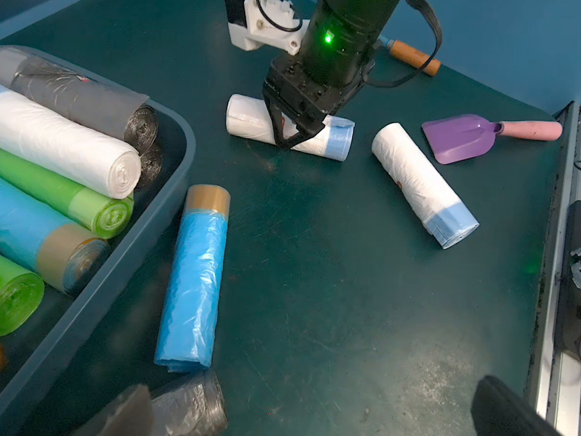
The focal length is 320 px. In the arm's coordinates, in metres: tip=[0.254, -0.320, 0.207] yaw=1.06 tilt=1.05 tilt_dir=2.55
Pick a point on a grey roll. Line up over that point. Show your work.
Grey roll: at (189, 412)
Spot straight below the gripper: (274, 414)
Offset right in the image ≈ -0.058 m
Offset up in the image ≈ -0.001 m
Image right, in the arm's axes = (cos(yaw), sin(yaw)) = (cos(1.06), sin(1.06)) = (0.489, 0.872)
Image up, in the arm's axes = (-sin(yaw), cos(yaw)) = (-0.872, 0.489)
Move = offset right · image right + offset up · image up = -0.058 · (0.489, 0.872) + (-0.001) · (-0.872, 0.489) = (-0.027, -0.051) m
Target = tip + move = (0.254, -0.320) + (-0.027, -0.051) = (0.227, -0.371) m
Length of the move = √((-0.027)² + (-0.051)²) = 0.058 m
Lined up before the move (within 0.02 m)? 0.058 ≥ 0.02, so no
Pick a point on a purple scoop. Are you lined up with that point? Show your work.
Purple scoop: at (459, 139)
Spot straight below the gripper: (274, 414)
Offset right in the image ≈ 0.223 m
Offset up in the image ≈ 0.285 m
Image right, in the arm's axes = (cos(yaw), sin(yaw)) = (cos(1.06), sin(1.06)) = (0.489, 0.872)
Image up, in the arm's axes = (-sin(yaw), cos(yaw)) = (-0.872, 0.489)
Move = offset right · image right + offset up · image up = 0.223 · (0.489, 0.872) + 0.285 · (-0.872, 0.489) = (-0.139, 0.334) m
Target = tip + move = (0.254, -0.320) + (-0.139, 0.334) = (0.115, 0.014) m
Length of the move = √((-0.139)² + 0.334²) = 0.362 m
Lined up (within 0.02 m)? 0.362 ≥ 0.02, so no
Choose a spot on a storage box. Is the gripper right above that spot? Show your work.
Storage box: at (154, 219)
Spot straight below the gripper: (274, 414)
Offset right in the image ≈ -0.103 m
Offset up in the image ≈ 0.119 m
Image right, in the arm's axes = (cos(yaw), sin(yaw)) = (cos(1.06), sin(1.06)) = (0.489, 0.872)
Image up, in the arm's axes = (-sin(yaw), cos(yaw)) = (-0.872, 0.489)
Move = offset right · image right + offset up · image up = -0.103 · (0.489, 0.872) + 0.119 · (-0.872, 0.489) = (-0.154, -0.032) m
Target = tip + move = (0.254, -0.320) + (-0.154, -0.032) = (0.100, -0.352) m
Length of the move = √((-0.154)² + (-0.032)²) = 0.157 m
Lined up (within 0.02 m)? 0.157 ≥ 0.02, so no
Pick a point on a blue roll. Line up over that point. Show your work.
Blue roll: at (196, 274)
Spot straight below the gripper: (274, 414)
Offset right in the image ≈ -0.070 m
Offset up in the image ≈ 0.089 m
Image right, in the arm's axes = (cos(yaw), sin(yaw)) = (cos(1.06), sin(1.06)) = (0.489, 0.872)
Image up, in the arm's axes = (-sin(yaw), cos(yaw)) = (-0.872, 0.489)
Move = offset right · image right + offset up · image up = -0.070 · (0.489, 0.872) + 0.089 · (-0.872, 0.489) = (-0.112, -0.018) m
Target = tip + move = (0.254, -0.320) + (-0.112, -0.018) = (0.142, -0.338) m
Length of the move = √((-0.112)² + (-0.018)²) = 0.113 m
Lined up before the move (within 0.02 m)? 0.113 ≥ 0.02, so no
